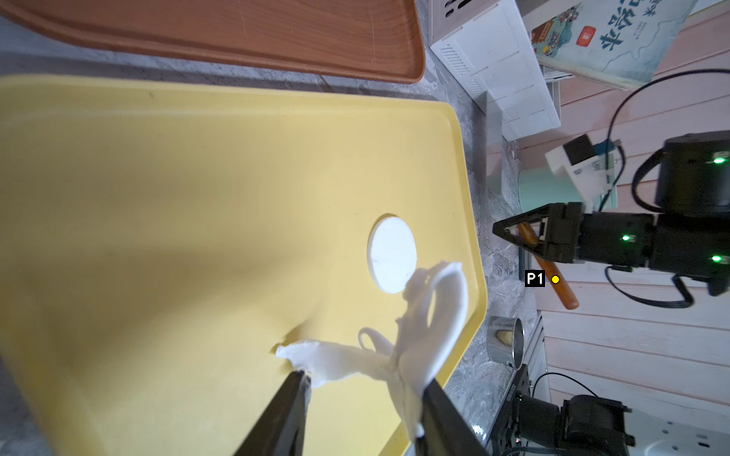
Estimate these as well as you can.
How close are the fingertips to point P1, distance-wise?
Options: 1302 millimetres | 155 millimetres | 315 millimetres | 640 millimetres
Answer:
315 millimetres
